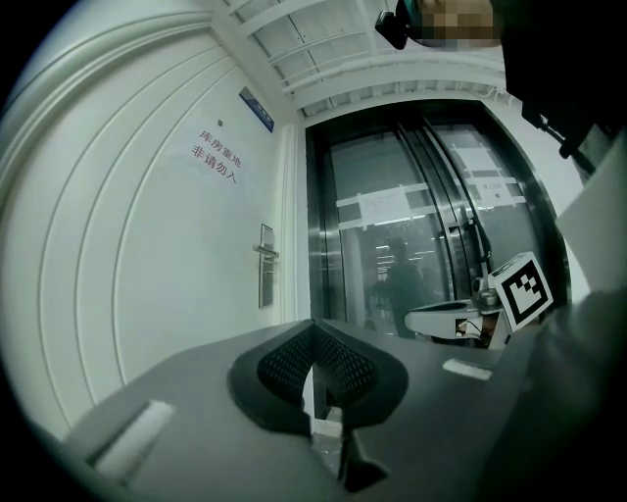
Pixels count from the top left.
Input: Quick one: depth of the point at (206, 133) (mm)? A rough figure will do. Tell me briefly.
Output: About 325mm from the camera.
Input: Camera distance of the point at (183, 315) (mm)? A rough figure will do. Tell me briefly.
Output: Estimated at 261mm.
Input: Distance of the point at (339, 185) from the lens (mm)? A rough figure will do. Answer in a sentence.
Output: The depth is 1043mm.
